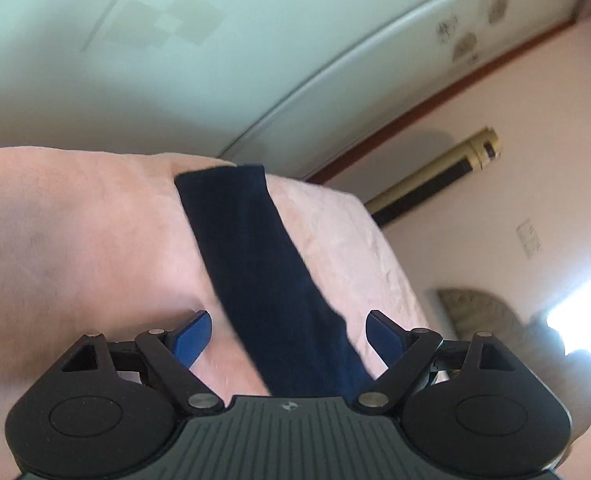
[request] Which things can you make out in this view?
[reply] Gripper, dark fabric strip, pink cloth, gold-and-black bar, wall, glossy pale panel
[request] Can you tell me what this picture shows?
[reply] A black gripper with blue pads faces a strip of dark navy fabric lying on a pale pink cloth surface, with a light wall behind.
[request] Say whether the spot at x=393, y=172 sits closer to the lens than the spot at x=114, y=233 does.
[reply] Nope
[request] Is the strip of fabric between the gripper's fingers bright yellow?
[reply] No, that strip of fabric is dark navy.
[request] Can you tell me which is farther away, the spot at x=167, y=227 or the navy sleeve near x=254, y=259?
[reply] navy sleeve near x=254, y=259
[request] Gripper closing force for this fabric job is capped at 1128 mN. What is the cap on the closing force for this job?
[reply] 1128 mN
